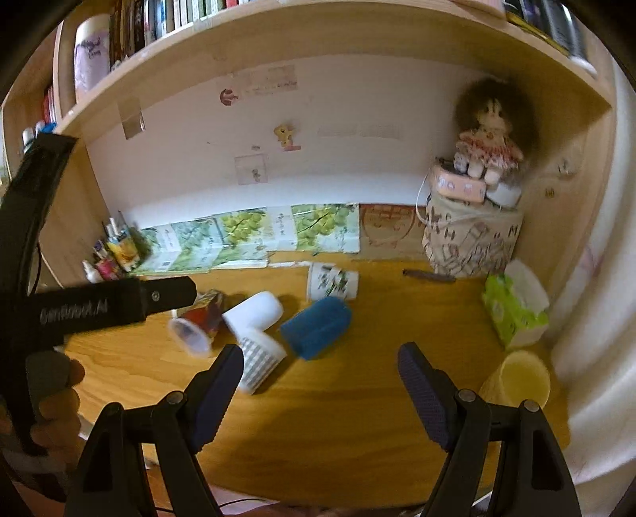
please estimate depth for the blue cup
14.0 inches

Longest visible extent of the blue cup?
4.2 inches

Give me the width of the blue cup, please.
2.5 inches

